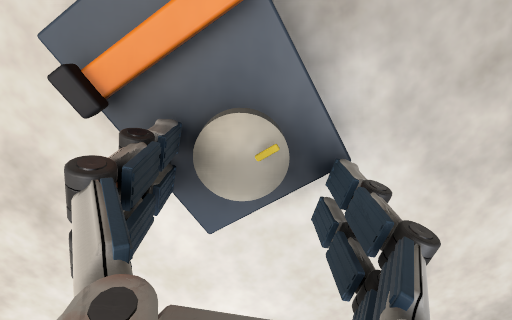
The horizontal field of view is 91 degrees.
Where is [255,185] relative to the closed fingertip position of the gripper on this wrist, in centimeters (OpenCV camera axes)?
(0.2, 0.0, -0.9)

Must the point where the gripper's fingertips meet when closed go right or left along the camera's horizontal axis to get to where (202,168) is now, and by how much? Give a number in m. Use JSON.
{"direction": "left", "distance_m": 0.027}

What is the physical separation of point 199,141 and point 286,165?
5.0 centimetres

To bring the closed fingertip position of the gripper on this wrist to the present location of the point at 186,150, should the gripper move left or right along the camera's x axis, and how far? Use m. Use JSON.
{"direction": "left", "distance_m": 0.040}

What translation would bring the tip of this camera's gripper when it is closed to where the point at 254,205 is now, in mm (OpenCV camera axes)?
(1, 16, 20)

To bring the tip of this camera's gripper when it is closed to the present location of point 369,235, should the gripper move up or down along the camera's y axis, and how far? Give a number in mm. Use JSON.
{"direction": "down", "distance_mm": 18}

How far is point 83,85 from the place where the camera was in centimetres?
11.8

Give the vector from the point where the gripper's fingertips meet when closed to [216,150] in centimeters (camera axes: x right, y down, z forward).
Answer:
(-1.8, -1.9, -1.7)

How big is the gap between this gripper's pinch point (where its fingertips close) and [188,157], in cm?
4.3

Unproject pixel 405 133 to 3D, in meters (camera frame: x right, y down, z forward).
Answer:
(0.117, -0.021, 0.197)

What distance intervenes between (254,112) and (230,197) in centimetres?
5.1

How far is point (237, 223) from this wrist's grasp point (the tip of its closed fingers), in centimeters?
9.4

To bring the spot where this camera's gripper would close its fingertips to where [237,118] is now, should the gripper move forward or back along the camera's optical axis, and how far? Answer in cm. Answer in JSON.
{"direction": "back", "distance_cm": 1.9}

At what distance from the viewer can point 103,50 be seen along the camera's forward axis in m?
0.129

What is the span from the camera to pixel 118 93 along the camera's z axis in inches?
5.44

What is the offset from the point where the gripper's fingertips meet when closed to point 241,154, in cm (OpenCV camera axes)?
(-0.5, -1.7, -1.8)

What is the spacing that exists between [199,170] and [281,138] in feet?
0.160

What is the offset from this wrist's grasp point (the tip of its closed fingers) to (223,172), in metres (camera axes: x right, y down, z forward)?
(-0.015, -0.008, -0.014)

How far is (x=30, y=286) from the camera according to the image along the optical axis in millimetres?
260

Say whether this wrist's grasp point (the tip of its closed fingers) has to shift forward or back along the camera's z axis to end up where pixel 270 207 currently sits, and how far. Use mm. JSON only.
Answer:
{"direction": "forward", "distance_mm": 75}
